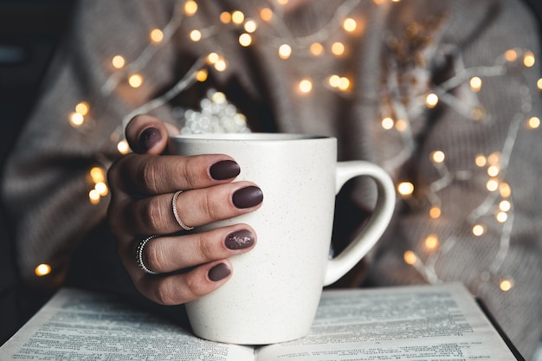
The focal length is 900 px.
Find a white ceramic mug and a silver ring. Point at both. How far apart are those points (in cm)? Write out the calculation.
White ceramic mug: at (283, 234), depth: about 46.3 cm
Silver ring: at (177, 214), depth: about 46.8 cm
Difference in the image plane: about 5.6 cm
Depth difference = 46.8 - 46.3 = 0.5 cm
Straight-line distance = sqrt(difference in the image plane^2 + depth difference^2) = sqrt(5.6^2 + 0.5^2) = 5.6 cm
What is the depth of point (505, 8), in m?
0.687
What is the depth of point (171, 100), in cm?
67.7
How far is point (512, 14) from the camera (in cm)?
68.4
